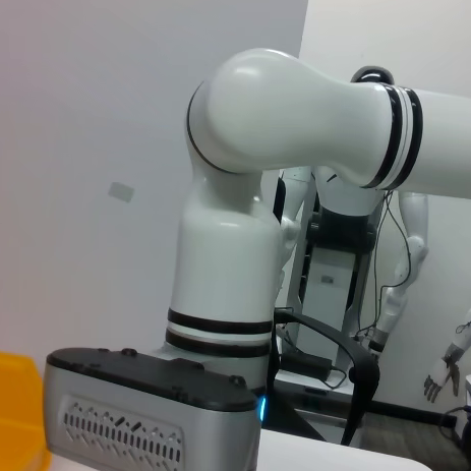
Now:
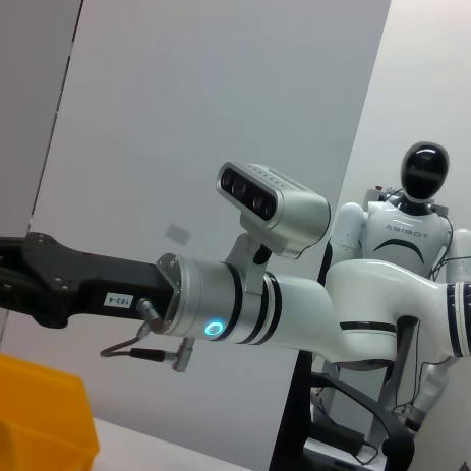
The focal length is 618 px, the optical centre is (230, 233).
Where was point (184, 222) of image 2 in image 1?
[126, 178]
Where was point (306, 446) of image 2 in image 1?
[277, 377]
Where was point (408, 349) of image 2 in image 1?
[367, 274]
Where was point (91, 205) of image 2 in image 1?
[23, 169]
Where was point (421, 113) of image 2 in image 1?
[364, 36]
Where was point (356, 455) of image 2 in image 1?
[325, 380]
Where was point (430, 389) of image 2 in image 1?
[391, 310]
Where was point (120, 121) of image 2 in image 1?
[44, 75]
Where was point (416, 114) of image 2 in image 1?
[359, 37]
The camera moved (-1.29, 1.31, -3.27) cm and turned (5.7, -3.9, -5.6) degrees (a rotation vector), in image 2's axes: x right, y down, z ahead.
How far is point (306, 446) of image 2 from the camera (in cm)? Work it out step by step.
Match in image 1: (277, 377)
Lens distortion: small
Corrected for the turn = (277, 377) rotated by (-5.7, 3.9, 5.6) degrees = (304, 451)
Disparity in y = 451 - 446 = 5 px, too small to triangulate
Depth ≈ 239.5 cm
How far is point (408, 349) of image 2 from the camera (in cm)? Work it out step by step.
Match in image 1: (367, 274)
Lens distortion: small
Corrected for the turn = (367, 274) rotated by (-5.7, 3.9, 5.6) degrees = (406, 353)
Disparity in y = 353 - 349 = 4 px, too small to triangulate
Depth ≈ 262.0 cm
